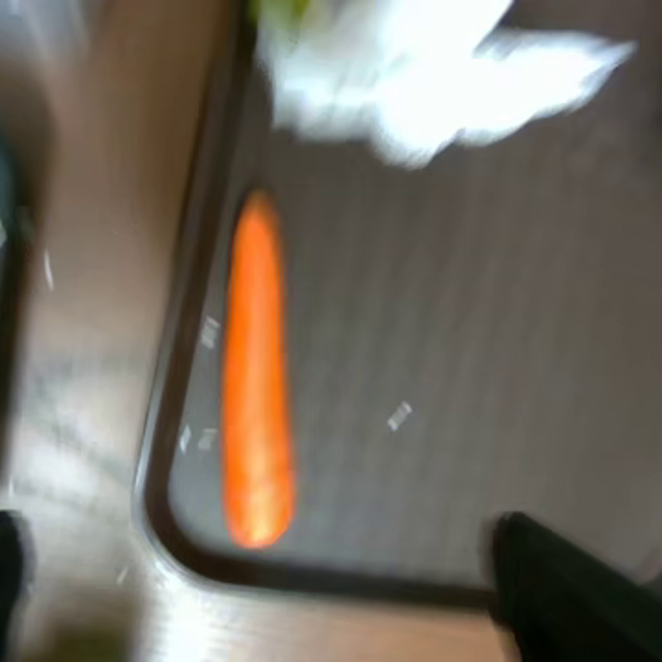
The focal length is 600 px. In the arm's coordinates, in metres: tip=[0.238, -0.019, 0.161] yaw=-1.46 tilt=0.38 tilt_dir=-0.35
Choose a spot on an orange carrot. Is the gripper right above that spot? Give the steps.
Orange carrot: at (254, 396)
Going straight down, the gripper lands at: (192, 363)
Offset right in the picture ≈ 0.025 m
Offset up in the picture ≈ -0.011 m
Picture right, in the arm's axes = (cos(yaw), sin(yaw)) = (cos(-1.46), sin(-1.46)) = (0.111, -0.994)
Picture up, in the arm's axes = (-sin(yaw), cos(yaw)) = (0.994, 0.111)
Move = offset right × picture right + offset up × picture up = 0.025 × (0.111, -0.994) + (-0.011) × (0.994, 0.111) = (-0.008, -0.026) m
Target = tip + move = (0.238, -0.019) + (-0.008, -0.026) = (0.230, -0.045) m
Length of the move = √((-0.008)² + (-0.026)²) = 0.027 m
Lined up (within 0.02 m)? 0.027 ≥ 0.02, so no
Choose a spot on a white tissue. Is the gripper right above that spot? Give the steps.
White tissue: at (398, 72)
Going straight down, the gripper lands at: (192, 363)
Offset right in the picture ≈ 0.078 m
Offset up in the picture ≈ 0.118 m
Picture right, in the arm's axes = (cos(yaw), sin(yaw)) = (cos(-1.46), sin(-1.46)) = (0.111, -0.994)
Picture up, in the arm's axes = (-sin(yaw), cos(yaw)) = (0.994, 0.111)
Move = offset right × picture right + offset up × picture up = 0.078 × (0.111, -0.994) + 0.118 × (0.994, 0.111) = (0.126, -0.064) m
Target = tip + move = (0.238, -0.019) + (0.126, -0.064) = (0.364, -0.083) m
Length of the move = √(0.126² + (-0.064)²) = 0.141 m
Lined up (within 0.02 m)? 0.141 ≥ 0.02, so no
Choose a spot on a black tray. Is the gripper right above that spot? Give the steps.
Black tray: at (537, 285)
Going straight down, the gripper lands at: (192, 363)
Offset right in the picture ≈ 0.165 m
Offset up in the picture ≈ 0.035 m
Picture right, in the arm's axes = (cos(yaw), sin(yaw)) = (cos(-1.46), sin(-1.46)) = (0.111, -0.994)
Picture up, in the arm's axes = (-sin(yaw), cos(yaw)) = (0.994, 0.111)
Move = offset right × picture right + offset up × picture up = 0.165 × (0.111, -0.994) + 0.035 × (0.994, 0.111) = (0.053, -0.160) m
Target = tip + move = (0.238, -0.019) + (0.053, -0.160) = (0.291, -0.179) m
Length of the move = √(0.053² + (-0.160)²) = 0.169 m
Lined up (within 0.02 m)? 0.169 ≥ 0.02, so no
